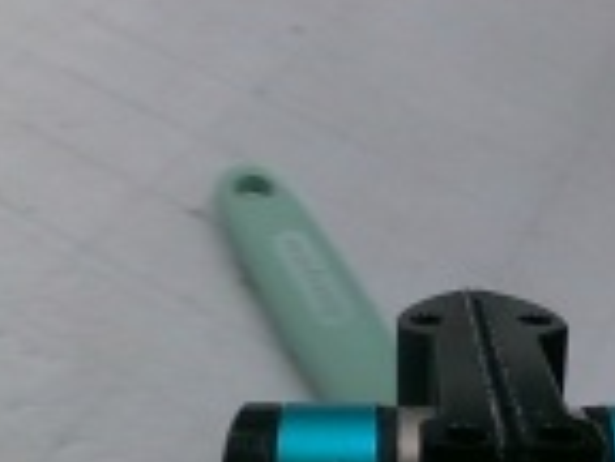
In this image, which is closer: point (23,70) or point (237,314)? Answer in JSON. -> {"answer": "point (237,314)"}
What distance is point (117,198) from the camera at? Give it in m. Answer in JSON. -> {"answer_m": 0.197}
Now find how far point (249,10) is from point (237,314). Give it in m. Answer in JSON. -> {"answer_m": 0.100}
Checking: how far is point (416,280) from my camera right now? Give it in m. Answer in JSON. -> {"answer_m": 0.188}
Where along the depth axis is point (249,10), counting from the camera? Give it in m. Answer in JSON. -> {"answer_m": 0.248}
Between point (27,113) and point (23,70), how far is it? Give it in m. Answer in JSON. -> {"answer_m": 0.015}
